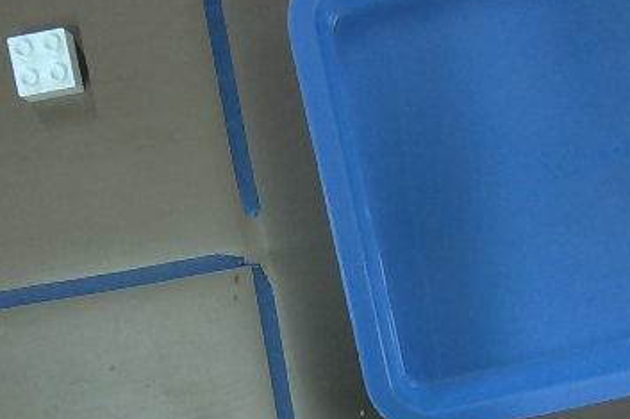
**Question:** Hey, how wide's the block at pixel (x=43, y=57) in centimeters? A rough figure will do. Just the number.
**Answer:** 4

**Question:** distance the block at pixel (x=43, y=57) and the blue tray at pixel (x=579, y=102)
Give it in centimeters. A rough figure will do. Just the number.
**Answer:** 30

